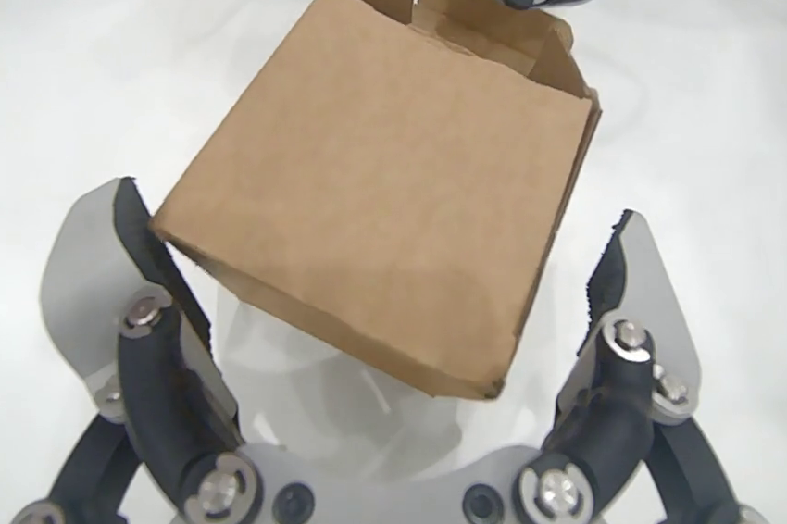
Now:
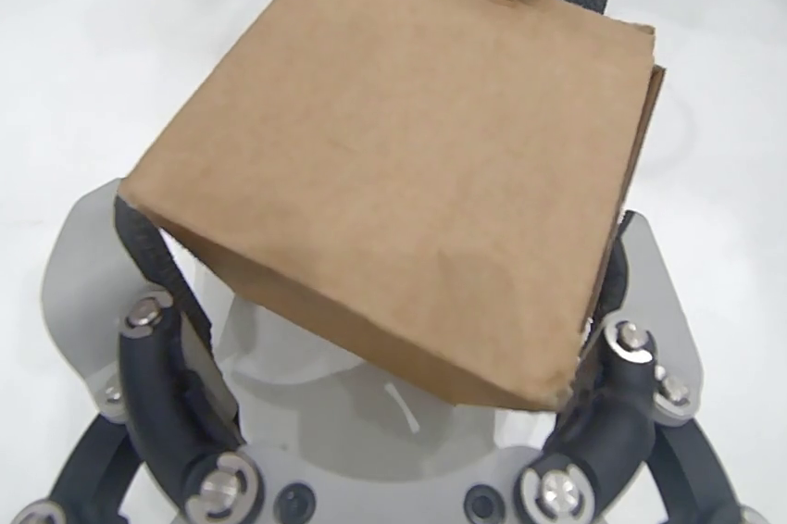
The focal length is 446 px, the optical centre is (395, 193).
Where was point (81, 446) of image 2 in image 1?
on the gripper
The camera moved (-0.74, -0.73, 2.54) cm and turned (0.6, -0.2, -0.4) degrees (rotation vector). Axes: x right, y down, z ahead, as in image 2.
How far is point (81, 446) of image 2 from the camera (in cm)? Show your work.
Match in image 1: it moves with the camera, so can't triangulate
Depth by eye: about 7.5 cm
